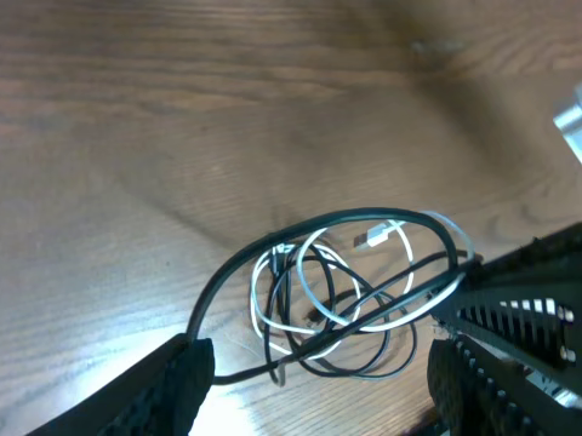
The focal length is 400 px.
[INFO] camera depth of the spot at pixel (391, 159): 0.434 meters.
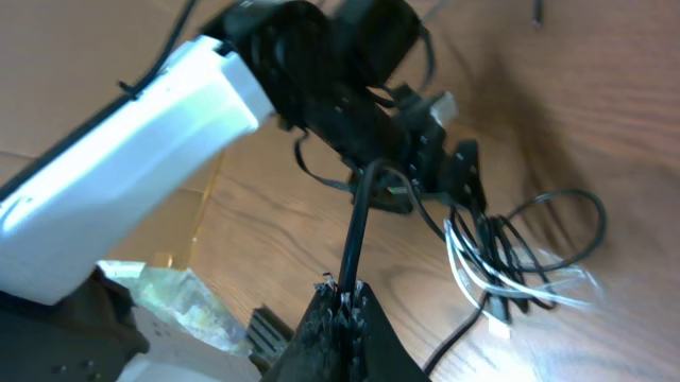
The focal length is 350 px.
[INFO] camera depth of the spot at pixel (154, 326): 0.302 meters.
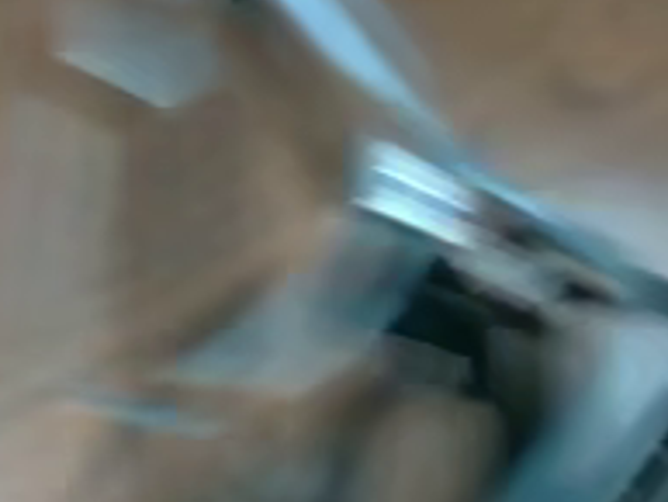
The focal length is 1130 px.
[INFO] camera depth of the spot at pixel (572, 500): 0.502 meters.
